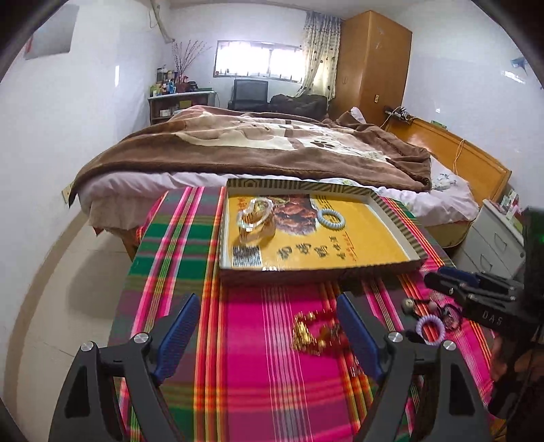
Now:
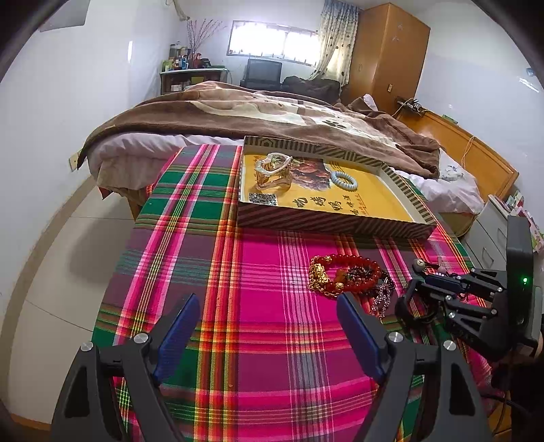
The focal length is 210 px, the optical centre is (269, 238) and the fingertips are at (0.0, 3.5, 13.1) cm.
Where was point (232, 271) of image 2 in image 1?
[218, 336]
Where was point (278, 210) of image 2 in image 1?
[260, 272]
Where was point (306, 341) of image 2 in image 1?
[290, 401]
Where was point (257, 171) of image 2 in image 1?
[238, 225]
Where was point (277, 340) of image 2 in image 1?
[262, 401]
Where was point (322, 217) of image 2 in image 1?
[305, 273]
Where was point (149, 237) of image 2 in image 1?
[138, 301]
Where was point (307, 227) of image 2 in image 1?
[291, 281]
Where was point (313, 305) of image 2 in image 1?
[296, 366]
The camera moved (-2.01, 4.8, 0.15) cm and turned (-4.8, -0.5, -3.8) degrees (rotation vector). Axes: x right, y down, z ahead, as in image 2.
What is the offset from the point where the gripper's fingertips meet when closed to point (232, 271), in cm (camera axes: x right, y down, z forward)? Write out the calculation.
In image 1: (218, 336)
Lens distortion: too large to triangulate
Depth by eye ≈ 19.8 cm
Right of the camera = (x − centre x) × depth / focal length = (232 − 269) × 19.8 / 210 = -3.5 cm
Down from the camera = (y − centre y) × depth / focal length = (271 − 238) × 19.8 / 210 = 3.1 cm
From the fingertips = (right, down, depth) − fingertips = (-3.5, 3.1, 19.8) − (0.0, 3.5, 13.1) = (-3.5, -0.4, 6.7) cm
Is that point where the fingertips would close? no
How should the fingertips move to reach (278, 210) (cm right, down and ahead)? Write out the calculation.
In image 1: (260, 272)
Lens distortion: small
With the camera's turn undone = (260, 272) rotated by (4.8, 0.5, 3.8) degrees = (260, 254)
Disparity in y = 254 − 210 = 44 px
Pixels from centre = 254 − 238 = 16 px
Depth = (focal length × move down − pixels from centre × move ahead) / disparity = (210 × 4.8 − 16 × 0.15) / 44 = (1008 − 2.4) / 44 = 1005.6 / 44 = 22.9 cm
Right of the camera = (x − centre x) × depth / focal length = (278 − 269) × 22.9 / 210 = 1.0 cm
Down from the camera = (y − centre y) × depth / focal length = (210 − 238) × 22.9 / 210 = -3.1 cm
From the fingertips = (right, down, depth) − fingertips = (1.0, -3.1, 22.9) − (0.0, 3.5, 13.1) = (1.0, -6.6, 9.8) cm
Is that point where the fingertips would close? no
